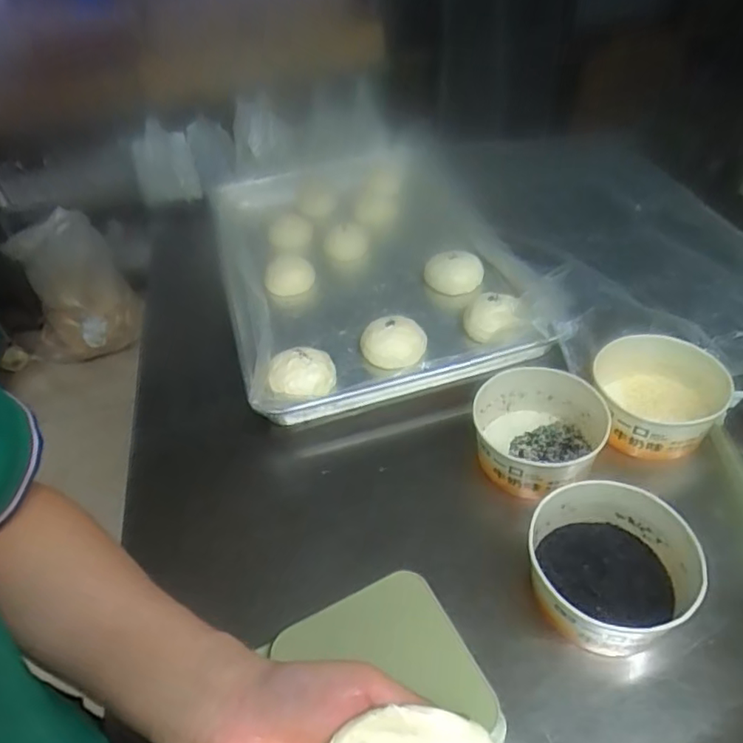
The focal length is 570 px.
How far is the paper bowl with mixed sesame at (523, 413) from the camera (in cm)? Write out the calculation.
Edge pixels: (473, 422), (611, 422)
Physical size: about 14.5 cm
Apparent size = 611 - 473 = 138 px
Distance from the camera = focal length * physical size / apparent size = 570 * 14.5 / 138 = 59.9 cm
